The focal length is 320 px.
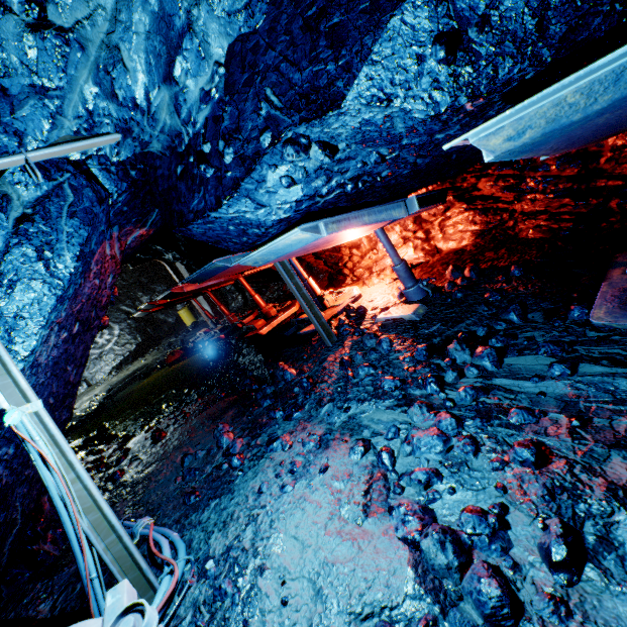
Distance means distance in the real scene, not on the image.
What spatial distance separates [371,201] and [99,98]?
9.18ft

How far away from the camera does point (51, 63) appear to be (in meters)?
2.13

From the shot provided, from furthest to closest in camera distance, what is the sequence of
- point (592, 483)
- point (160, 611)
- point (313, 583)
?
point (160, 611), point (313, 583), point (592, 483)

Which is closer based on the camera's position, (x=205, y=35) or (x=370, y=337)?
(x=205, y=35)

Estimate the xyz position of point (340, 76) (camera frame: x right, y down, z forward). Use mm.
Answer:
(165, -1427, 1959)

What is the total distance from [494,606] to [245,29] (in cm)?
383

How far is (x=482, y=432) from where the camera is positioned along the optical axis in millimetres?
2783

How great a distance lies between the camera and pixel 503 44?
160 cm

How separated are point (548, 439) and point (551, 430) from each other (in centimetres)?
10

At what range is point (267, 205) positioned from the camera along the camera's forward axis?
315cm

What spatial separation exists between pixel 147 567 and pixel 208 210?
3226 millimetres

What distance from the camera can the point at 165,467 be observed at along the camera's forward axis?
16.0 ft

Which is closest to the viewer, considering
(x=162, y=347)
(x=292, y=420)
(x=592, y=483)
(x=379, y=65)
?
(x=379, y=65)

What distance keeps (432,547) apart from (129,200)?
4290 millimetres

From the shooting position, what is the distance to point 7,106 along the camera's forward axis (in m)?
2.16

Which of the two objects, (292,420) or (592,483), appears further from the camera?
(292,420)

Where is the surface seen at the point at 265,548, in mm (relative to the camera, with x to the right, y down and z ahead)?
(-407, 1983, 2701)

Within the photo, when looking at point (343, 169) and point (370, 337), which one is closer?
point (343, 169)

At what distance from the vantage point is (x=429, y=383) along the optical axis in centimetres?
357

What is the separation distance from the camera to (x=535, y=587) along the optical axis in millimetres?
1765

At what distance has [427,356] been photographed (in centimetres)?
404

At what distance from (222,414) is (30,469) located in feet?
8.70

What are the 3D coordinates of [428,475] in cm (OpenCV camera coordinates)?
(94, 132, 263)
